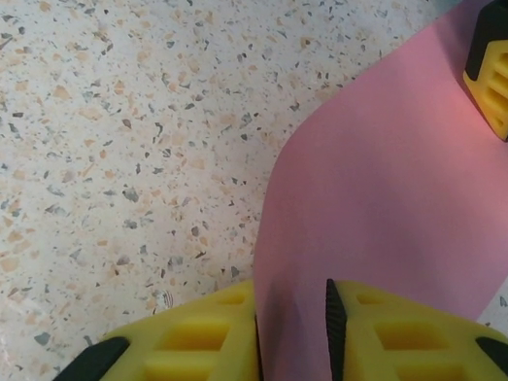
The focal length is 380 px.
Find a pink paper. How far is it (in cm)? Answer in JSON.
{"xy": [397, 194], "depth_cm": 13.6}
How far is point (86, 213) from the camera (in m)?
0.10
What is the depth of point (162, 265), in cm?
10.5
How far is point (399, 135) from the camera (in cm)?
14.2
